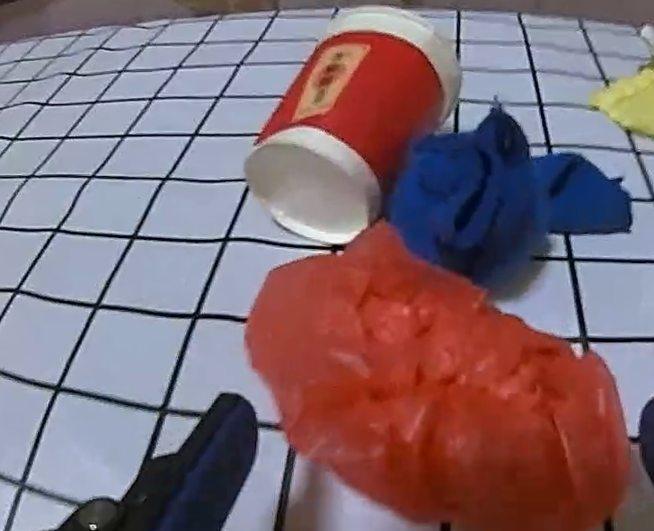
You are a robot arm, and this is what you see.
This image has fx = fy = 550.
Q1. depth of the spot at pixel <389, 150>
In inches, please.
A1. roughly 7.4 inches

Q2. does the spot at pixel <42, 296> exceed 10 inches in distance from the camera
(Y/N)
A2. N

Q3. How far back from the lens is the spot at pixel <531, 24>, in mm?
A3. roughly 345 millimetres

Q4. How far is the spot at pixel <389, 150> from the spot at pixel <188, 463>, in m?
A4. roughly 0.130 metres

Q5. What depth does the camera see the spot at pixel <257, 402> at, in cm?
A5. roughly 17.0 centimetres

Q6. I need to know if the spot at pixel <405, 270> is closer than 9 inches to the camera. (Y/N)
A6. Y

